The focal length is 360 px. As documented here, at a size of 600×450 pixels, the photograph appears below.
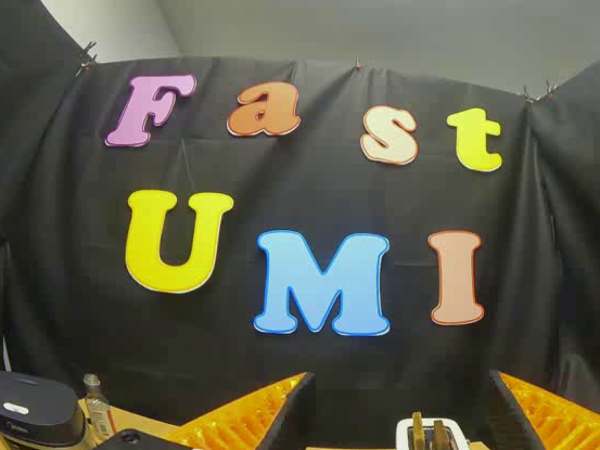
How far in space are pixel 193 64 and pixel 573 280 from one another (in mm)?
1574

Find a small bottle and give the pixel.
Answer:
(96,409)

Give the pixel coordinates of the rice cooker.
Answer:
(30,420)

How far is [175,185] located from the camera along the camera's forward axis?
1.024 meters

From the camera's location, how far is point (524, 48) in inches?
78.10

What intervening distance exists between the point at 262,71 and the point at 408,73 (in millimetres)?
558

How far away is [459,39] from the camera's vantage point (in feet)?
7.077

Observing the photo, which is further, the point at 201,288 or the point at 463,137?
the point at 463,137

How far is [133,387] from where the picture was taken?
839 millimetres

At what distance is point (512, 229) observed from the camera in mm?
936

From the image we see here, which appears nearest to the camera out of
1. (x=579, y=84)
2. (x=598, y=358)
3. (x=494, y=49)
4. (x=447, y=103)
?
(x=598, y=358)

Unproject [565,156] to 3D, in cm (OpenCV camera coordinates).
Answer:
(82.9, -26.4, 85.9)

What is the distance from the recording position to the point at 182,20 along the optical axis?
255.6cm

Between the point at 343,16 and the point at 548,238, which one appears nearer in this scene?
the point at 548,238

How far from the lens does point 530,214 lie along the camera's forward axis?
36.55 inches

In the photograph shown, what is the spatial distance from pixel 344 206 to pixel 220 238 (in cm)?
36.8

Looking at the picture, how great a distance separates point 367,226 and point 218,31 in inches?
110.61

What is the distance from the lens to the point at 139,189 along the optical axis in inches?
40.19

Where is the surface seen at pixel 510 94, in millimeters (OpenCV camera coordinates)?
(821, -630, 1151)
